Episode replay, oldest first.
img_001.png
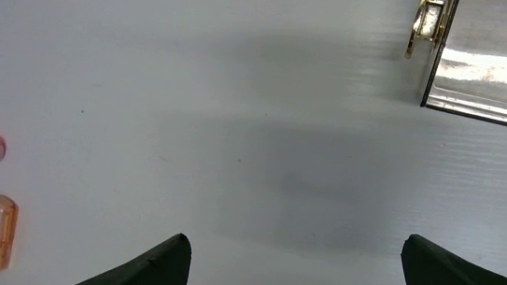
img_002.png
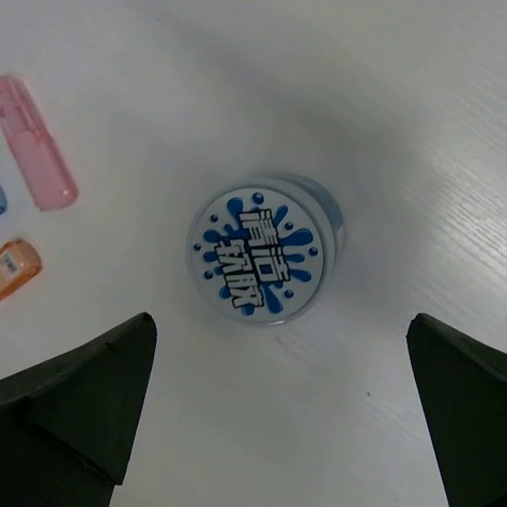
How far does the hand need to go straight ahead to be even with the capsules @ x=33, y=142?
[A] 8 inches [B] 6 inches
B
